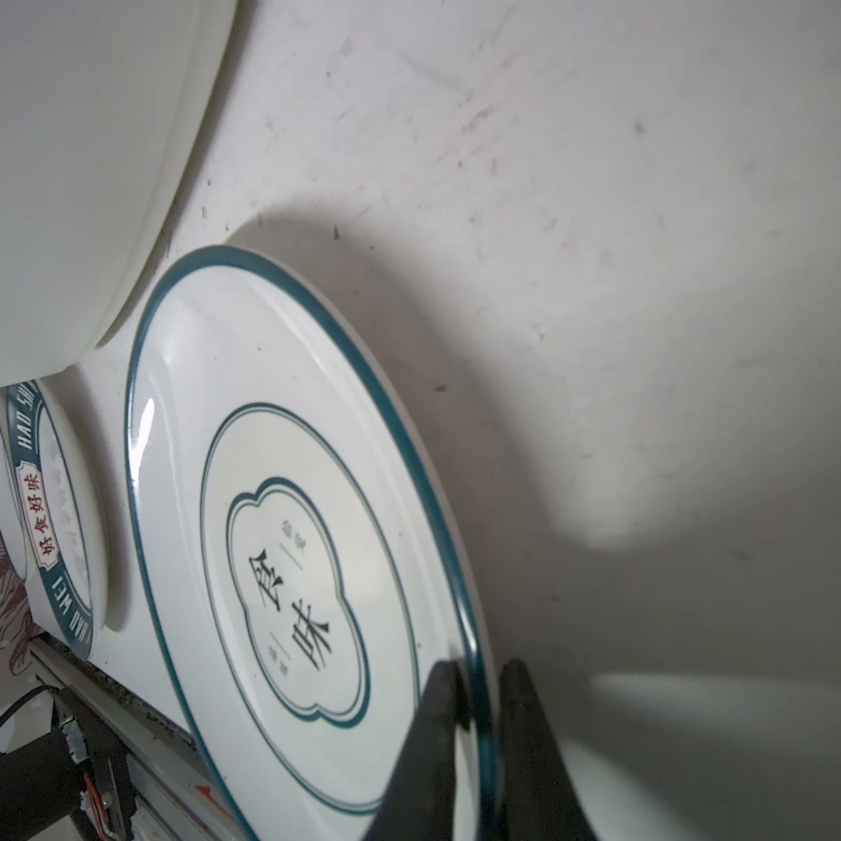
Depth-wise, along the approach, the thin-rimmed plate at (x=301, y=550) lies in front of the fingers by 4 centimetres.
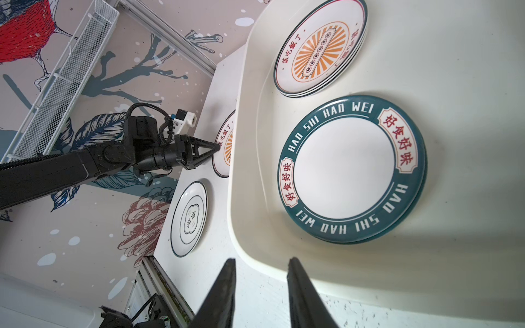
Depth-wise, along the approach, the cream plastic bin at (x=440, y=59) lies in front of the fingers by 17 centimetres.
